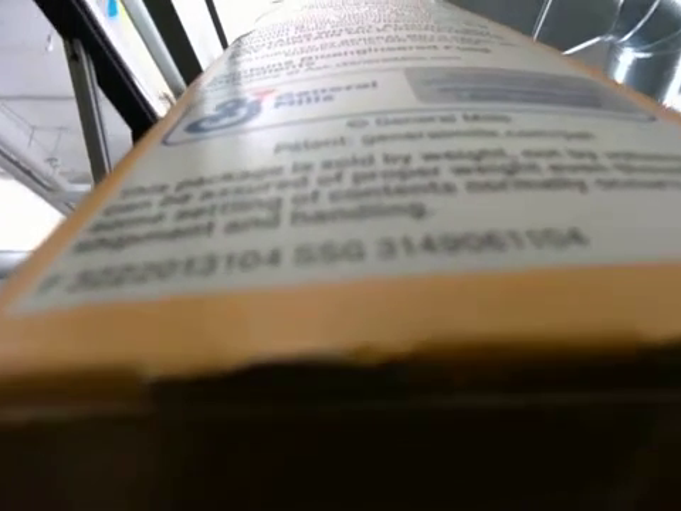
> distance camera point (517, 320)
4.3 cm.
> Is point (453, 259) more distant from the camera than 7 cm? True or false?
False.
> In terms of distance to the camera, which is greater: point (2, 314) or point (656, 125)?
Point (656, 125).
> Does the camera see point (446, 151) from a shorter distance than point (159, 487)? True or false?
False.
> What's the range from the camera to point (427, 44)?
9.6 cm.
